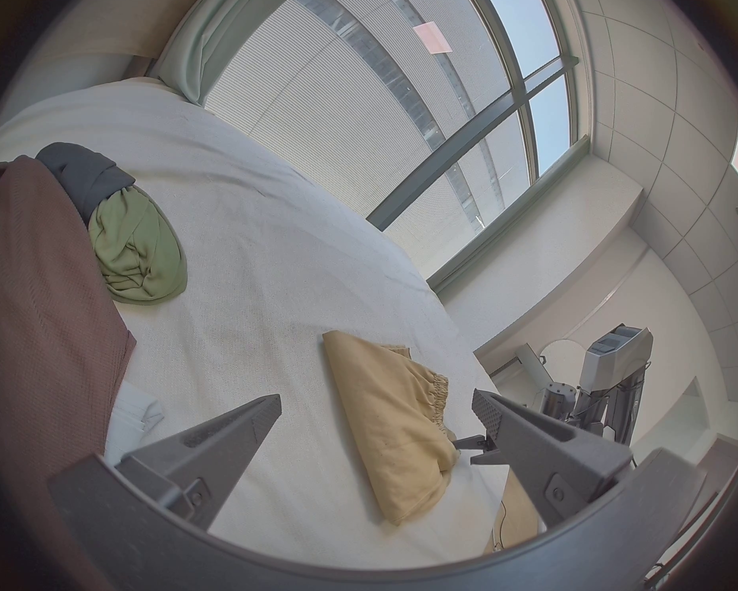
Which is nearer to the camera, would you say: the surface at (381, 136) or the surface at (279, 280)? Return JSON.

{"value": "surface at (279, 280)"}

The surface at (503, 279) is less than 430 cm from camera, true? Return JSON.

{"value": true}

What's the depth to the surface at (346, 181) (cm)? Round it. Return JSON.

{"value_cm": 120}

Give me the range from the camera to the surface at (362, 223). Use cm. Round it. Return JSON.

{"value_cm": 116}

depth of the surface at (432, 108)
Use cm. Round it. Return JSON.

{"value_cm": 99}

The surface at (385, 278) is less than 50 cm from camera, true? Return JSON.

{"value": false}

